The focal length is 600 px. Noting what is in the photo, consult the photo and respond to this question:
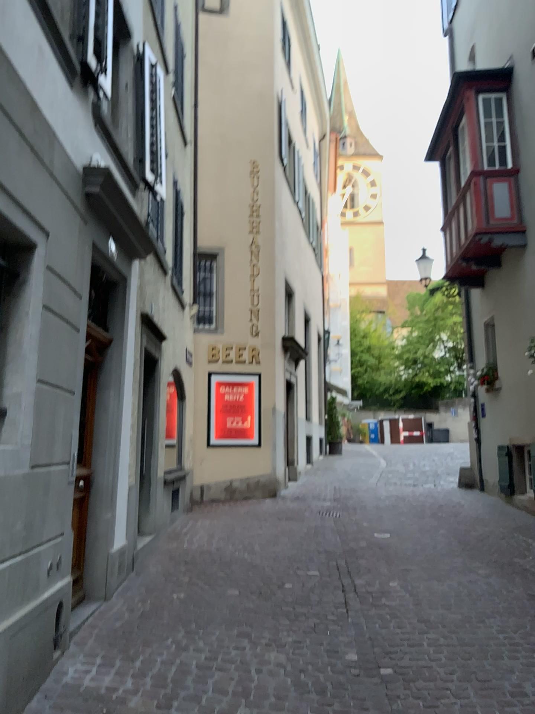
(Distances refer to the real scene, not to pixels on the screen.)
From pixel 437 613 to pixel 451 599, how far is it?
33cm

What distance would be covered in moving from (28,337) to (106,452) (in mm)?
1970

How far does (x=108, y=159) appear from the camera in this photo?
4.30 metres

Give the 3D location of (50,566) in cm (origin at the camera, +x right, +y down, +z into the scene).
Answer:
(-122, 118, 335)

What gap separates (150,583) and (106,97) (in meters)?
3.70

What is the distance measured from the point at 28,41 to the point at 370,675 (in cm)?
383

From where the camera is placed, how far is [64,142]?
341 centimetres

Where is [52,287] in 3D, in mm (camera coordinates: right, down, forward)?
(-1176, -369, 3271)

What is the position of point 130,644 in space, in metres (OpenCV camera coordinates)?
(-0.86, 1.80, 3.73)

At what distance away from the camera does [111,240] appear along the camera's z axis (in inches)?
173

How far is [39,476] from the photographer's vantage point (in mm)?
3123

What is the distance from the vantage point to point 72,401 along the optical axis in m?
3.71

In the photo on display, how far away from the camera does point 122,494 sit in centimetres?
493

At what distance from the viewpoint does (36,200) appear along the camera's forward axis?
9.71ft

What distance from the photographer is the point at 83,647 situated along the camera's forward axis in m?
3.65

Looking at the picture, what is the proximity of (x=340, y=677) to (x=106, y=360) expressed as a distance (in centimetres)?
281

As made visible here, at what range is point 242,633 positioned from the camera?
4.01 meters
